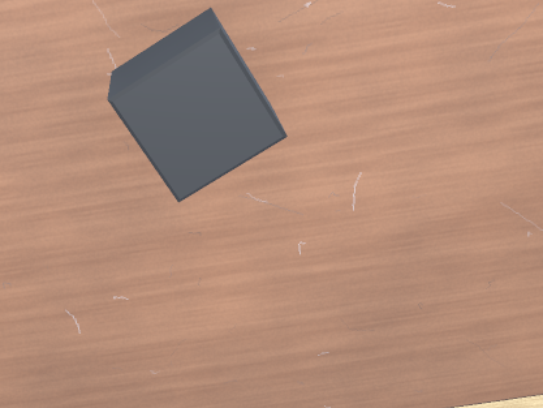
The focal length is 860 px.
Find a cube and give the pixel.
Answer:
[194,106]

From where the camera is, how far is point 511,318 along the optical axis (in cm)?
26.8

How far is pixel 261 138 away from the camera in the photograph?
203 mm

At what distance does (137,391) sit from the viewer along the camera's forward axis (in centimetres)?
26.0

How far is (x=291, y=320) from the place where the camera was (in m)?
0.258

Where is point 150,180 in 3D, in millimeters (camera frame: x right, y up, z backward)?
(-34, 6, -236)

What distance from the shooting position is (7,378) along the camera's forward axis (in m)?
0.253

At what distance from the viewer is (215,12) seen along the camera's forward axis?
0.221 m

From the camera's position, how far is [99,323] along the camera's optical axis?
0.250m

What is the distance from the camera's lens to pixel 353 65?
23.2cm
